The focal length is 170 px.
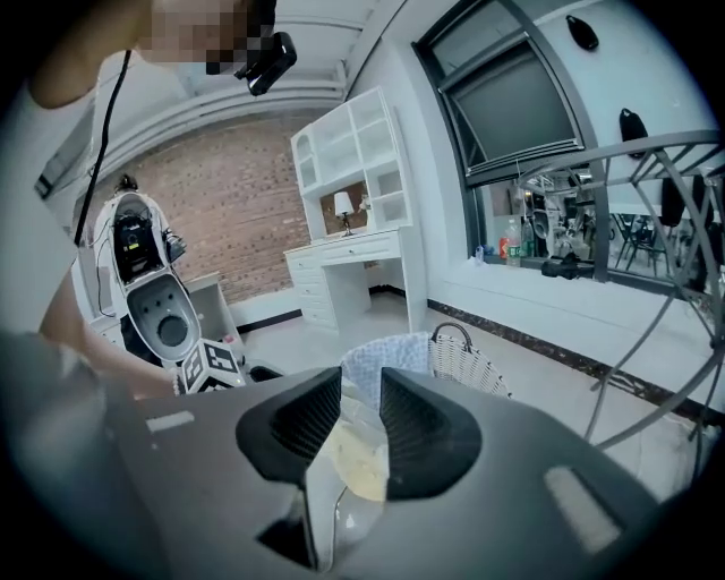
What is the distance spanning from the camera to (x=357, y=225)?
1648 mm

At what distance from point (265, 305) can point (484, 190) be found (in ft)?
7.74

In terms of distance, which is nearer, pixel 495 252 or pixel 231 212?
pixel 495 252

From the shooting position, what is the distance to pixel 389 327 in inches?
51.20

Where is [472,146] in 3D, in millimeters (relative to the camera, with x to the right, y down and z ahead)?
(911, -1071, 1001)

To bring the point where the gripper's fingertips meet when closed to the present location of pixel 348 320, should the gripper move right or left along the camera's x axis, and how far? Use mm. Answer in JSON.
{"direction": "left", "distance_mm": 79}

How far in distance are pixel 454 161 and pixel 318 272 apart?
1.33 metres

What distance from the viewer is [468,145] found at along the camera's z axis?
98.1 centimetres

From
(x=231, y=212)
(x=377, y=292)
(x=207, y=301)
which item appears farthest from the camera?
(x=377, y=292)

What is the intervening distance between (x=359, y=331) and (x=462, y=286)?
2.771ft

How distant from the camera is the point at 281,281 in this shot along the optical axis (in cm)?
177.7

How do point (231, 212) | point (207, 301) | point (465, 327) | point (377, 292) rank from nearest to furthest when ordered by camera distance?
point (465, 327) < point (207, 301) < point (231, 212) < point (377, 292)

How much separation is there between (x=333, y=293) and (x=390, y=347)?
81.2 centimetres

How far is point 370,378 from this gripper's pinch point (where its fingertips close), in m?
0.48

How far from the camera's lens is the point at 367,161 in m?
1.15

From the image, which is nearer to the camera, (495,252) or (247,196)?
(495,252)

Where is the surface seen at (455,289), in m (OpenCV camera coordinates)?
(0.708, 0.061, 1.146)

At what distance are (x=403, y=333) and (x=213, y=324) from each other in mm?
1680

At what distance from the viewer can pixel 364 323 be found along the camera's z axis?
1.45 m

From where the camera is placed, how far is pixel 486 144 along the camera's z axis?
0.97 metres

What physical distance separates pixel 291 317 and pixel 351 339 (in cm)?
90.8

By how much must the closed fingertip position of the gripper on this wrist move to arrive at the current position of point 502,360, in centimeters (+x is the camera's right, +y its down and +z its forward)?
(77.7, 37.5, 60.3)

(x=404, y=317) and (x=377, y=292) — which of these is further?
(x=377, y=292)

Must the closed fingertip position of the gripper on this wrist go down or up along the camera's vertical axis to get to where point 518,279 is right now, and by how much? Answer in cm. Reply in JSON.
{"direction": "up", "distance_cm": 6.4}

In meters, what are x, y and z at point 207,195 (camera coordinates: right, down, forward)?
(-1.555, -0.885, 1.315)

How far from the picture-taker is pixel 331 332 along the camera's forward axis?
53.42 inches

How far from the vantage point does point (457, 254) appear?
3.871 ft
